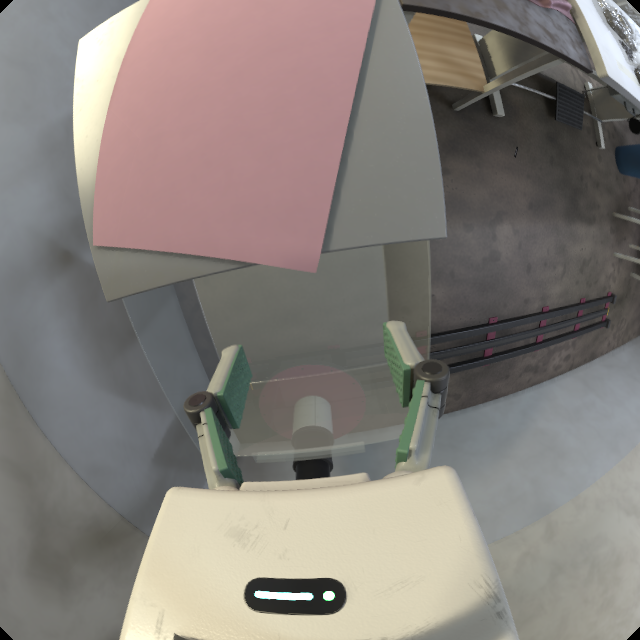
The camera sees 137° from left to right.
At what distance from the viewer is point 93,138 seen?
16.9 cm

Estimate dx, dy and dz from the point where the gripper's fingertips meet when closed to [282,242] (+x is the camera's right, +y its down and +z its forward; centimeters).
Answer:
(-3.0, -9.2, 7.4)

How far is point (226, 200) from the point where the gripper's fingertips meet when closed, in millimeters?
162

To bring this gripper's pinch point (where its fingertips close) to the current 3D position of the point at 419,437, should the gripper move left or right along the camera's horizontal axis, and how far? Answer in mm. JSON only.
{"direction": "right", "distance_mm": 36}

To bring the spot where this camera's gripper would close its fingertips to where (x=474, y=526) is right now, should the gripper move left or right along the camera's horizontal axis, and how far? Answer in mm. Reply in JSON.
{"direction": "right", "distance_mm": 34}

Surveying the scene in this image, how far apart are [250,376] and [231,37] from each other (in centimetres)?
30.9

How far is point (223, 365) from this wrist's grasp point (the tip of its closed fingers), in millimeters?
53

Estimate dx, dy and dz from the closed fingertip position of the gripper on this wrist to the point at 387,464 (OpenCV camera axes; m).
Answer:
(0.375, 0.773, 1.133)

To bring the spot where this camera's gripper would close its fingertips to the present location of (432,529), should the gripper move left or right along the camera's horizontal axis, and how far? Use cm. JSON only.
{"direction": "right", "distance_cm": 2.6}

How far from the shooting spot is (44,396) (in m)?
0.384

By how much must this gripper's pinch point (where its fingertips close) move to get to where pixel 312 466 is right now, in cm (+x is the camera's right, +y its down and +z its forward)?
(-2.1, 45.6, 62.5)

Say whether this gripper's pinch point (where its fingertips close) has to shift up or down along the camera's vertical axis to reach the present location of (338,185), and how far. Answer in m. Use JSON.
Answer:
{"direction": "up", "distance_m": 0.141}

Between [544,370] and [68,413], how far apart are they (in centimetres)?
251.2

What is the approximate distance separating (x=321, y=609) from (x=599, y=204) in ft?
7.275

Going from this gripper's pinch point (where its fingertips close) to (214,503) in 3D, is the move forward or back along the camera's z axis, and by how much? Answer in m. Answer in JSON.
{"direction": "back", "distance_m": 0.106}

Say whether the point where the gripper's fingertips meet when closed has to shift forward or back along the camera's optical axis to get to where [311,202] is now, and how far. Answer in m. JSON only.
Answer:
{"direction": "forward", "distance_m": 0.061}

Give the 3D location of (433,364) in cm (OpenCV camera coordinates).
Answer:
(4.9, 1.9, 10.8)

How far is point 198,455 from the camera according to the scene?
1.066 metres

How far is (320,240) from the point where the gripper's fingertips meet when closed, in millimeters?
120

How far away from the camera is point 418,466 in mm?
73
